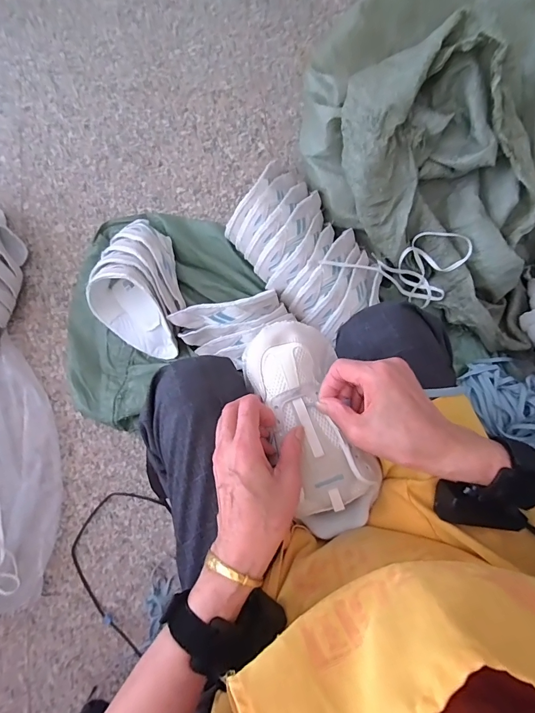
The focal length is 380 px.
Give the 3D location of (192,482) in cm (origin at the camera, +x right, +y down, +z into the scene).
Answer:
(-7.4, 12.4, 37.1)

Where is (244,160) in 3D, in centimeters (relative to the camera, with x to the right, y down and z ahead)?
(-5.7, -48.0, 92.7)

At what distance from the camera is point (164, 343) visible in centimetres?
81.8

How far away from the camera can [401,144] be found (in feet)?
2.32

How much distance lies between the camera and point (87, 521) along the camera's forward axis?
2.516 ft

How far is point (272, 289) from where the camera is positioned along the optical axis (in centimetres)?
76.1

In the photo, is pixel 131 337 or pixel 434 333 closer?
pixel 434 333

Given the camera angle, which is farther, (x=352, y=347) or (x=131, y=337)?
(x=131, y=337)

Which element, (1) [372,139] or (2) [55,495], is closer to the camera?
(1) [372,139]

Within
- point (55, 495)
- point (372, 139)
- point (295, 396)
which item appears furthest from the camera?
point (55, 495)

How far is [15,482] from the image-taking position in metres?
0.77

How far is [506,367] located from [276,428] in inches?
25.75

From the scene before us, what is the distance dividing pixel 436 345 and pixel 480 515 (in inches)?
7.02

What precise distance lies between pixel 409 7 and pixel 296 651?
1024 mm

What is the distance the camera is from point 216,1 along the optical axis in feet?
3.32

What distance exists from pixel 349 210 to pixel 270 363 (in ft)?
1.71

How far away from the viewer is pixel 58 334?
850 millimetres

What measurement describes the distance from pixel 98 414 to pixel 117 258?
1.032 ft

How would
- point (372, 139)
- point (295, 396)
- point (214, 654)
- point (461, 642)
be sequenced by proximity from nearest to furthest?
1. point (461, 642)
2. point (214, 654)
3. point (295, 396)
4. point (372, 139)

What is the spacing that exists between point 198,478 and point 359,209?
0.61 m

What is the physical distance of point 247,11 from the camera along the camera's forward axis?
3.320 ft

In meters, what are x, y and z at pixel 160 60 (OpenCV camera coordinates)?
(-0.278, -0.769, 0.980)

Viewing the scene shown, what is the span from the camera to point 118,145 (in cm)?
93.8
